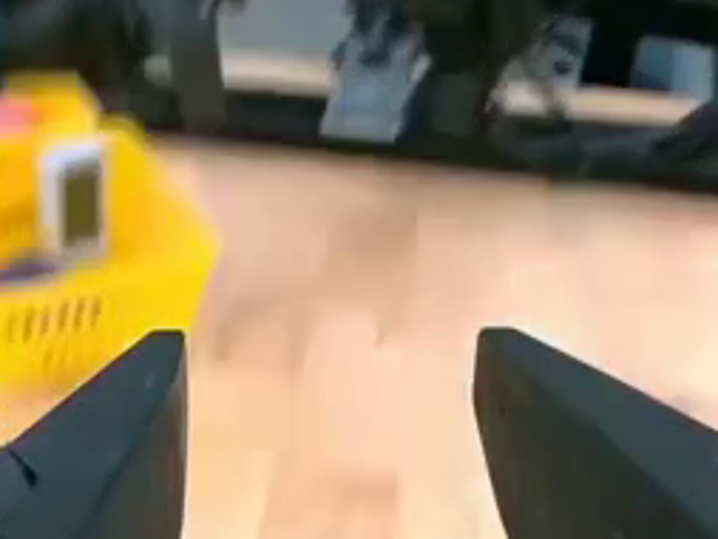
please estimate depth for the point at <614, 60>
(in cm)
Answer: 87.8cm.
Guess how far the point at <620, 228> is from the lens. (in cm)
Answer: 55.8cm.
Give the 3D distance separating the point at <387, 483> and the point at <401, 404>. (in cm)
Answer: 4.9cm.
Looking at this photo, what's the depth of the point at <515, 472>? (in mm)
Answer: 98mm.
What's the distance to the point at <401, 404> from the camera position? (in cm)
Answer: 40.5cm.
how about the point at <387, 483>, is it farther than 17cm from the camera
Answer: Yes.
